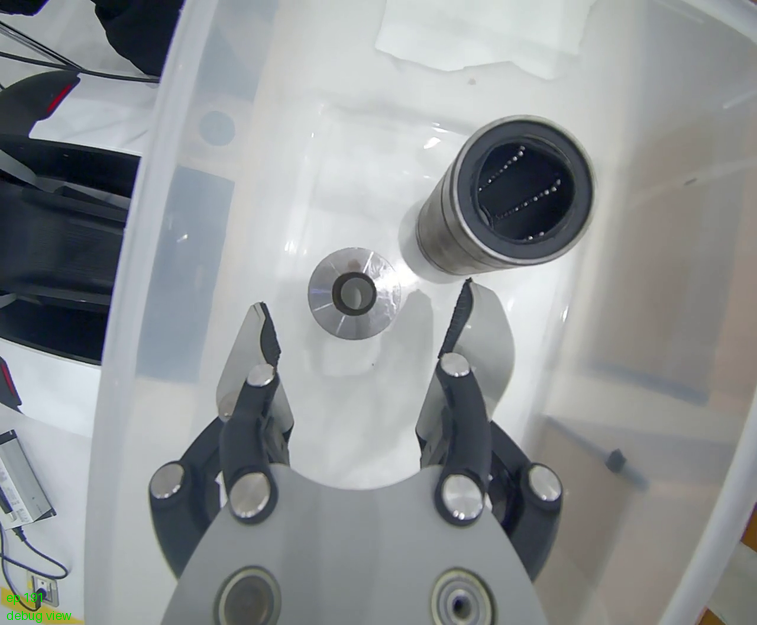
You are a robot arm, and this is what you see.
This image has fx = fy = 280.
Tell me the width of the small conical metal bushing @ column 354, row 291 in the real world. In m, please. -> 0.037 m
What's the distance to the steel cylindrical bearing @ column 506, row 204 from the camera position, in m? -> 0.122 m
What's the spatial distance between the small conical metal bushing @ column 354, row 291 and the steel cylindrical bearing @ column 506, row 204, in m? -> 0.077 m
